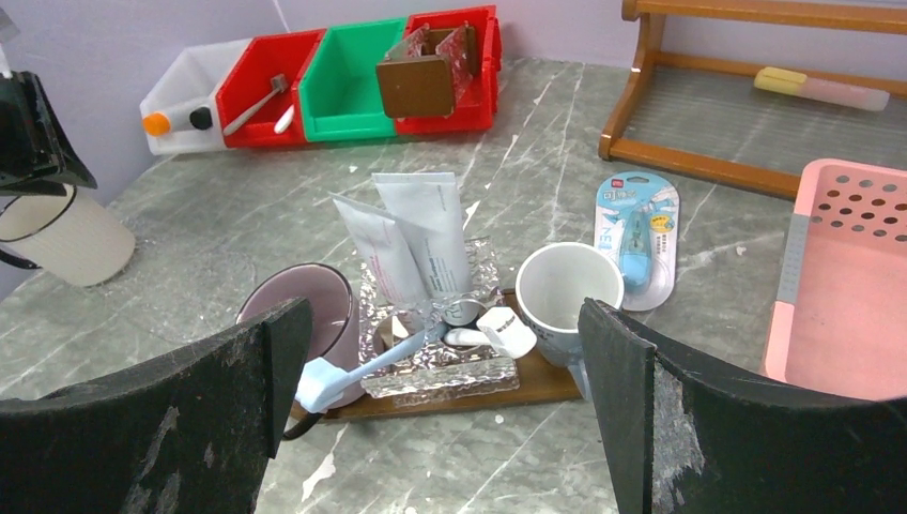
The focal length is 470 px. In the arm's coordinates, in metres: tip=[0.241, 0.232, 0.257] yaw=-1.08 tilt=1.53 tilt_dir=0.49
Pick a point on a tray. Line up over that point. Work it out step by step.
Tray: pixel (835, 348)
Going straight down, the gripper lands at: (516, 483)
Error right in the picture ≈ 0.254 m
Error up in the picture ≈ 0.084 m
Picture right, in the arm's axes = (cos(yaw), sin(yaw)) = (cos(-1.08), sin(-1.08)) = (0.471, -0.882)
Picture up, in the arm's axes = (-sin(yaw), cos(yaw)) = (0.882, 0.471)
Move = error right · picture right + error up · picture up = 0.254 · (0.471, -0.882) + 0.084 · (0.882, 0.471) = (0.194, -0.184) m
Target = tip + move = (0.241, 0.232) + (0.194, -0.184) = (0.435, 0.048) m
Distance to move = √(0.194² + (-0.184)²) = 0.267 m
Lined up already (within 0.02 m)? 0.267 ≥ 0.02, so no
